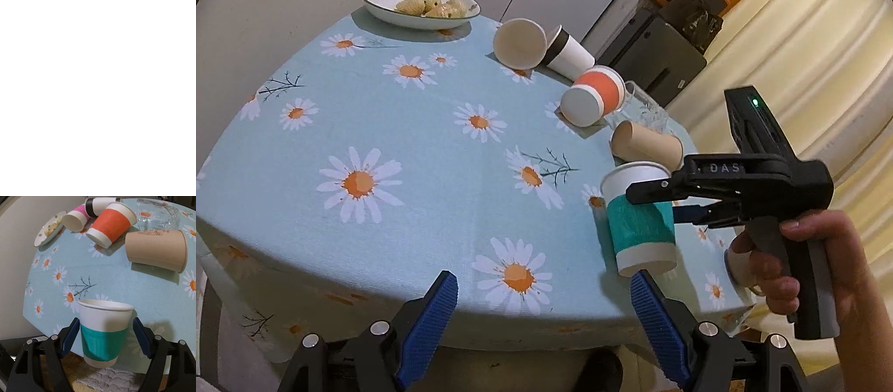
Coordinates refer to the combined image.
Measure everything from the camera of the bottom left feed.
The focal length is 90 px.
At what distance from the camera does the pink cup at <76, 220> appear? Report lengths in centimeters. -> Approximately 18.1 centimeters.
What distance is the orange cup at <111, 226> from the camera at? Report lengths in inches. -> 5.1 inches.
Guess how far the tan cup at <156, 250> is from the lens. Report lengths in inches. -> The depth is 3.6 inches.
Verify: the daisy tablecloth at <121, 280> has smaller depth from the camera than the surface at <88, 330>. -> No.
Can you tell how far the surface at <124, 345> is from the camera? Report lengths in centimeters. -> The surface at <124, 345> sits about 13.5 centimeters away.
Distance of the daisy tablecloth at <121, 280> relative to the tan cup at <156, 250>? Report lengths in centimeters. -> 7.9 centimeters
